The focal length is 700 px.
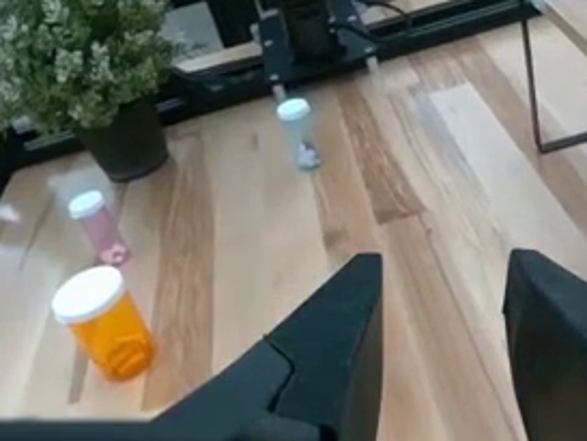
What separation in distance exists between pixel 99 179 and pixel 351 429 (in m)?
0.697

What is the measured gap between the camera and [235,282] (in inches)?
21.02

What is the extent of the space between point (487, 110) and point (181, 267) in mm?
305

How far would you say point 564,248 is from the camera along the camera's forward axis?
45.3 cm

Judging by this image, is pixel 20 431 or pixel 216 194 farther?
pixel 216 194

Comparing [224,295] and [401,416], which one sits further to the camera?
[224,295]

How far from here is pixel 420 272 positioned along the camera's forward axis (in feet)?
1.572

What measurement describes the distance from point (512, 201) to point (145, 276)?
0.969 ft

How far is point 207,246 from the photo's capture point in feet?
1.912

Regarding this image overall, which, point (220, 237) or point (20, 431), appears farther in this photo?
point (220, 237)

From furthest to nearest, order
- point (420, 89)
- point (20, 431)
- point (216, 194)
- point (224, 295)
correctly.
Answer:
point (420, 89), point (216, 194), point (224, 295), point (20, 431)

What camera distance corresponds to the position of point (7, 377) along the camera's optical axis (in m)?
0.528

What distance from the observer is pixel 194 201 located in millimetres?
645

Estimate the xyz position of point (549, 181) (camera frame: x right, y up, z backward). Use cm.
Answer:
(19.8, 3.0, -51.2)

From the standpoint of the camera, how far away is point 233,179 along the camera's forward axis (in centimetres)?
65.6

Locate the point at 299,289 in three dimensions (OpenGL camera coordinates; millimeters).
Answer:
(6, -48, -505)

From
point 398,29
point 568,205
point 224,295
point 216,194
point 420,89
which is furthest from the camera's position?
point 398,29

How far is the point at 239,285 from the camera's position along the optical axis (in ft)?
1.738

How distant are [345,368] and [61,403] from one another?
0.460m

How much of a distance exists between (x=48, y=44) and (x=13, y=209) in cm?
21.4

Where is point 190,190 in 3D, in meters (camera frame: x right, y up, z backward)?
(-0.094, 0.030, -0.666)

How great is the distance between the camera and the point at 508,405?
37.5 cm

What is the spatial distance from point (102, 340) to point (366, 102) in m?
0.364
